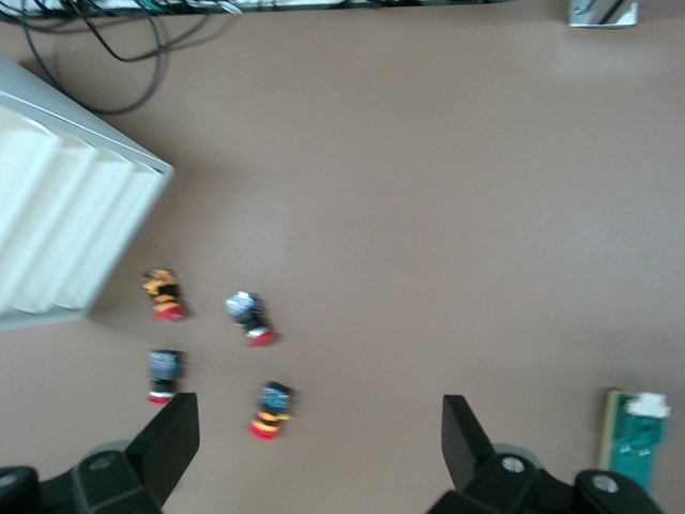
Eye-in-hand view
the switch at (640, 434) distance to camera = 19.6 inches
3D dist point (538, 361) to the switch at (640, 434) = 5.3 inches
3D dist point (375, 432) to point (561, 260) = 13.8 inches
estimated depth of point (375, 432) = 23.1 inches
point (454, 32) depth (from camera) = 22.8 inches
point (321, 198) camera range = 23.8 inches
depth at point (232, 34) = 24.7 inches
